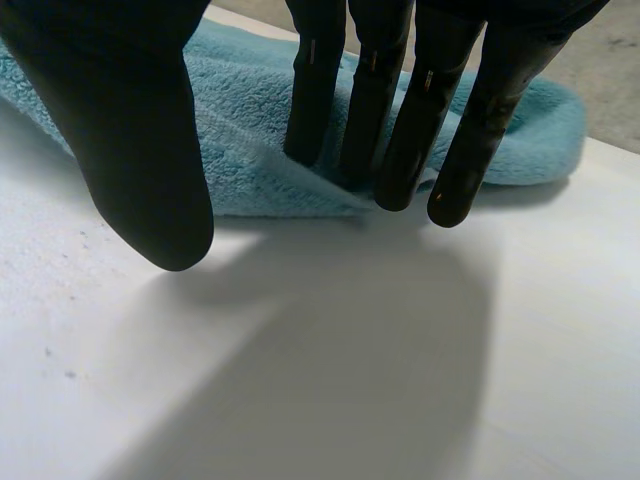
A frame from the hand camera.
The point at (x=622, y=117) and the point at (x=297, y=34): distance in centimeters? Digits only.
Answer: 48
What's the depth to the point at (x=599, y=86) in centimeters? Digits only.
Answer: 49
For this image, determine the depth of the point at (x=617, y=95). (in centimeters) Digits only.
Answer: 48
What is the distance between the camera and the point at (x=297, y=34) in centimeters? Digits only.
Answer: 65
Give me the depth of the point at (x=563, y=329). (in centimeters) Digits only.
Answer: 21
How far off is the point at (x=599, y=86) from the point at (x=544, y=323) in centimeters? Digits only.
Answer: 43
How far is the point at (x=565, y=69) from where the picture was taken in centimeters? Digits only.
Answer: 50
